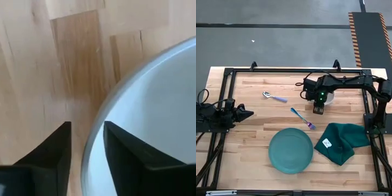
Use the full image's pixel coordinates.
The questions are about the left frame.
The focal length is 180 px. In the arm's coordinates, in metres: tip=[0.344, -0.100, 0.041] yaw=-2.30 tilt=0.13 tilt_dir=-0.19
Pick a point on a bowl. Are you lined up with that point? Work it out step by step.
Bowl: pixel (178, 103)
Spot straight below the gripper: (89, 106)
Offset right in the picture ≈ 0.068 m
Offset up in the picture ≈ 0.007 m
Picture right, in the arm's axes = (cos(yaw), sin(yaw)) = (cos(-2.30), sin(-2.30)) = (-0.666, -0.746)
Picture up, in the arm's axes = (-sin(yaw), cos(yaw)) = (0.746, -0.666)
Move = offset right × picture right + offset up × picture up = 0.068 × (-0.666, -0.746) + 0.007 × (0.746, -0.666) = (-0.040, -0.055) m
Goal = tip + move = (0.344, -0.100) + (-0.040, -0.055) = (0.304, -0.155) m
Distance to move = √((-0.040)² + (-0.055)²) = 0.068 m
Lined up (within 0.02 m)? 0.068 ≥ 0.02, so no
